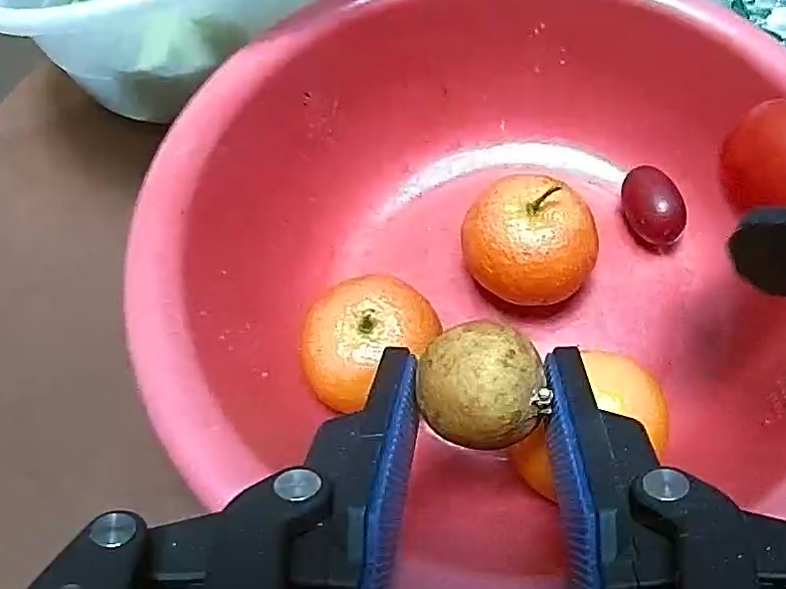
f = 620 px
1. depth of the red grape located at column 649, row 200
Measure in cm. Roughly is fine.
19
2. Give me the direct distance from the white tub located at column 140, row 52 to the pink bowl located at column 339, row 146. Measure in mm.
75
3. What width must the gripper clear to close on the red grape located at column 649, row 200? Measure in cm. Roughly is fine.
2
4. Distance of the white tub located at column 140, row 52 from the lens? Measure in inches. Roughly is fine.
7
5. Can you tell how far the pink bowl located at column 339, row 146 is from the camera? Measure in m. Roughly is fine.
0.19
